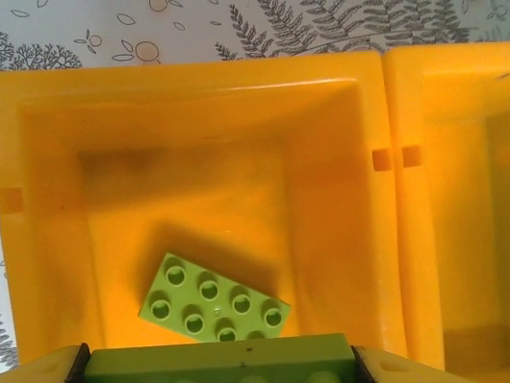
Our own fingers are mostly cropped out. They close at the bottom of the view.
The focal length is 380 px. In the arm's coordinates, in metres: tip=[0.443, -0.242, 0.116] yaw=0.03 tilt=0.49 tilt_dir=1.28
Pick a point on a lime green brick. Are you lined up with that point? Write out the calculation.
Lime green brick: pixel (212, 377)
Where the gripper would land: (219, 368)
Gap right in the image: about -0.003 m
Gap up in the image: about 0.001 m
Image right, in the arm's axes = (cos(yaw), sin(yaw)) = (cos(0.03), sin(0.03)) = (1.000, 0.030)
Image up, in the arm's axes = (-sin(yaw), cos(yaw)) = (-0.030, 1.000)
Move = gap right * image right + gap up * image up = -0.003 * (1.000, 0.030) + 0.001 * (-0.030, 1.000) = (-0.003, 0.001) m
Target = tip + move = (0.443, -0.242) + (-0.003, 0.001) = (0.440, -0.241) m
Length of the move = sqrt((-0.003)^2 + 0.001^2) = 0.003 m
Lined up (within 0.02 m)? 0.003 < 0.02, so yes
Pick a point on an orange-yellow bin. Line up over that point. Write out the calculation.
Orange-yellow bin: pixel (248, 168)
Where the gripper would land: (219, 368)
Gap right in the image: about 0.032 m
Gap up in the image: about 0.066 m
Image right, in the arm's axes = (cos(yaw), sin(yaw)) = (cos(0.03), sin(0.03)) = (1.000, 0.030)
Image up, in the arm's axes = (-sin(yaw), cos(yaw)) = (-0.030, 1.000)
Move = gap right * image right + gap up * image up = 0.032 * (1.000, 0.030) + 0.066 * (-0.030, 1.000) = (0.030, 0.067) m
Target = tip + move = (0.443, -0.242) + (0.030, 0.067) = (0.473, -0.175) m
Length of the move = sqrt(0.030^2 + 0.067^2) = 0.073 m
Lined up before the move (within 0.02 m)? 0.073 >= 0.02, so no
